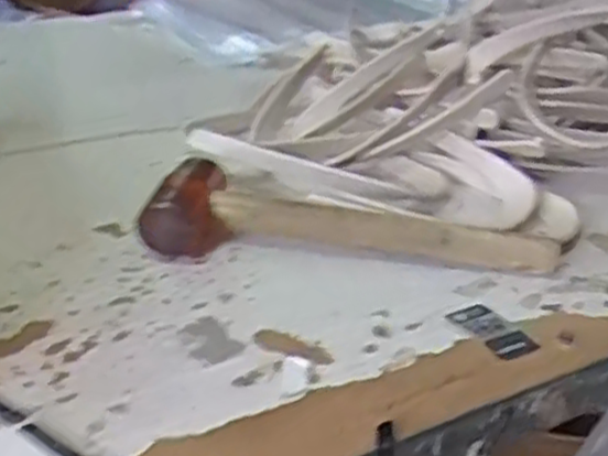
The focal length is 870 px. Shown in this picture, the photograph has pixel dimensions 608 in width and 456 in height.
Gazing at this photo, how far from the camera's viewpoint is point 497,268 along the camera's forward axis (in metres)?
0.61

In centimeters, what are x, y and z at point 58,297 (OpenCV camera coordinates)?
(-16.0, 4.6, 57.2)

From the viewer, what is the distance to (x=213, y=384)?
0.49 metres

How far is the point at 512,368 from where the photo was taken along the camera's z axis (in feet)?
1.71

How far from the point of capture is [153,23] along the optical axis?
1261 millimetres

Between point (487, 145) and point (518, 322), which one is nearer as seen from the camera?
point (518, 322)

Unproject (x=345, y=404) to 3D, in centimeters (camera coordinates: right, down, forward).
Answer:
(2.3, 9.8, 48.2)

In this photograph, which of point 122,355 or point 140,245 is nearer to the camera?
point 122,355

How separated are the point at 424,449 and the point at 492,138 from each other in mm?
368

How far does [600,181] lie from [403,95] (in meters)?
0.23

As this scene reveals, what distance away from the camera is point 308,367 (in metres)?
0.51

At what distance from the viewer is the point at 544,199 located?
70.7 cm

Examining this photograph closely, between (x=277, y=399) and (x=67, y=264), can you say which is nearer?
(x=277, y=399)

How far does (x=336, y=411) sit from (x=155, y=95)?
912 mm

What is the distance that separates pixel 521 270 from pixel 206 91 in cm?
68.9

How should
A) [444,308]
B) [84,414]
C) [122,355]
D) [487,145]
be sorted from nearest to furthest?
[84,414] < [122,355] < [444,308] < [487,145]

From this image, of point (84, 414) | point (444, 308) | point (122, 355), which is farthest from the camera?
point (444, 308)

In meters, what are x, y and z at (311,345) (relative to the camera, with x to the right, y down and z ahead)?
(0.004, 0.071, 0.522)

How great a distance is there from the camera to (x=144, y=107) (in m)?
1.35

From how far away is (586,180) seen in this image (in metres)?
0.78

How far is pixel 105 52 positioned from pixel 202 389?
98.2cm

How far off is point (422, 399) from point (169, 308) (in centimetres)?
17.7

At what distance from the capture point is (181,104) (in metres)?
1.26
